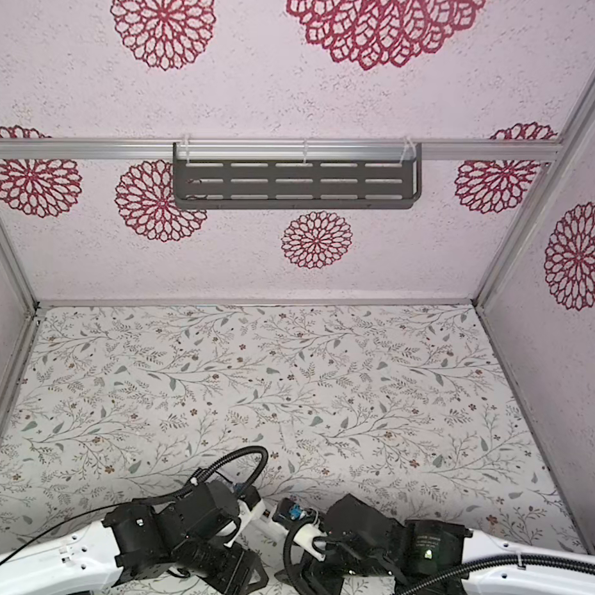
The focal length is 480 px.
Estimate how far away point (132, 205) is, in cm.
106.5
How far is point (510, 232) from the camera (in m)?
1.11
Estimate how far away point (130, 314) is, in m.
1.21
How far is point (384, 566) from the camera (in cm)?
57.5
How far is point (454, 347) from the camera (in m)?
1.15
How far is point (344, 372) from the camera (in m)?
1.10
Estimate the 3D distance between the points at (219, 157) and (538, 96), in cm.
60.6
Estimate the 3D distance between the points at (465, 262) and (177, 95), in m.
0.79
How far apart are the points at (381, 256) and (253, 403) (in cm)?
49.6
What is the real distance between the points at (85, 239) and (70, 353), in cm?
27.2
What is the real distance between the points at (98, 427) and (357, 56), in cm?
86.2
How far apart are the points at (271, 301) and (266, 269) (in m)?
0.10
